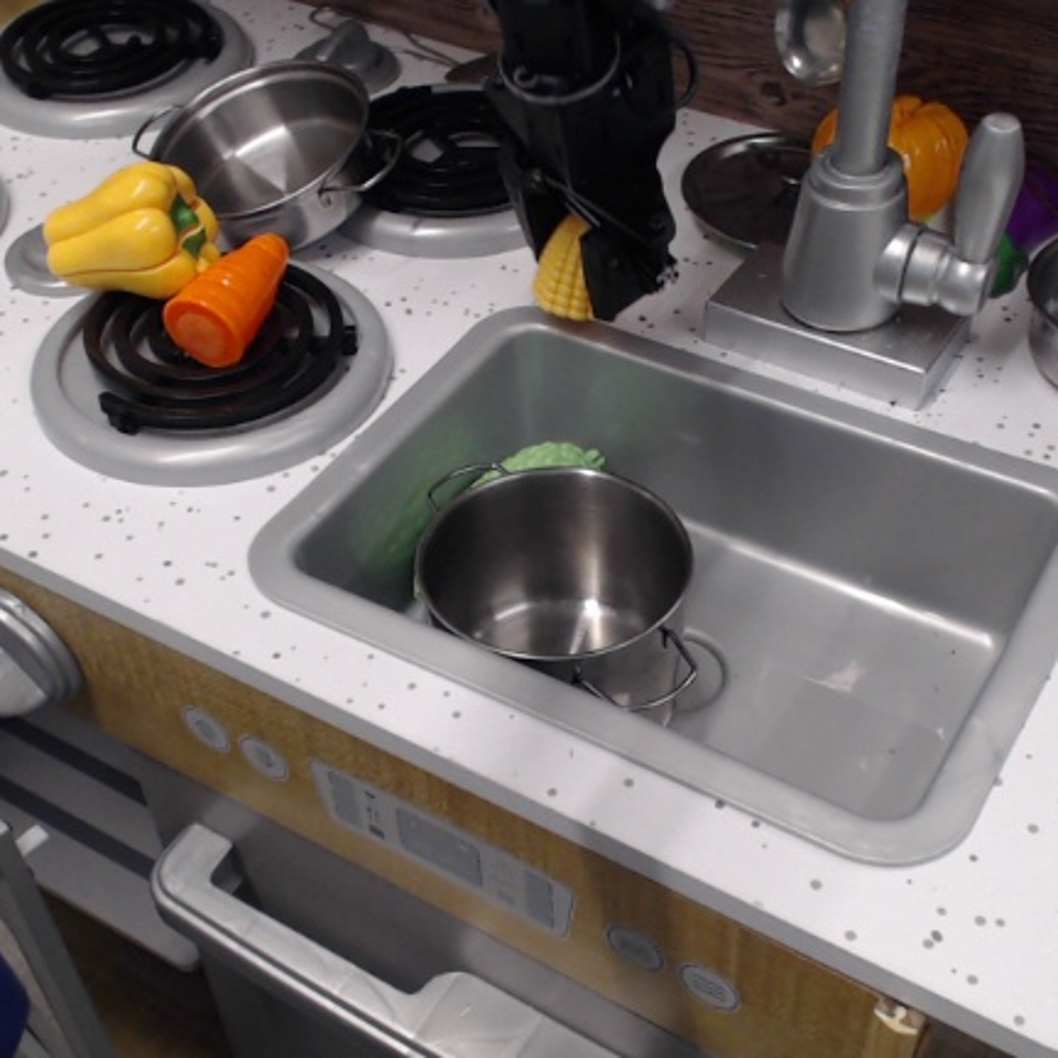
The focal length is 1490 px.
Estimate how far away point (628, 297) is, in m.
0.569
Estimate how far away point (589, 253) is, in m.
0.535
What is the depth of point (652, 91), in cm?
50.3
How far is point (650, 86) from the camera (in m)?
0.500
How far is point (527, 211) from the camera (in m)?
0.566
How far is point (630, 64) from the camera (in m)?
0.485
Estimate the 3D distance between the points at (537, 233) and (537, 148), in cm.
6.0
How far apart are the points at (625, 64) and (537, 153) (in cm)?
5.4
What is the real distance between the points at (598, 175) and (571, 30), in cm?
6.9
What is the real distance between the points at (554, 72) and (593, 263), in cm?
8.0
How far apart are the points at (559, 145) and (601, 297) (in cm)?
7.0
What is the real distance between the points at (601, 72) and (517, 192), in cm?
8.7
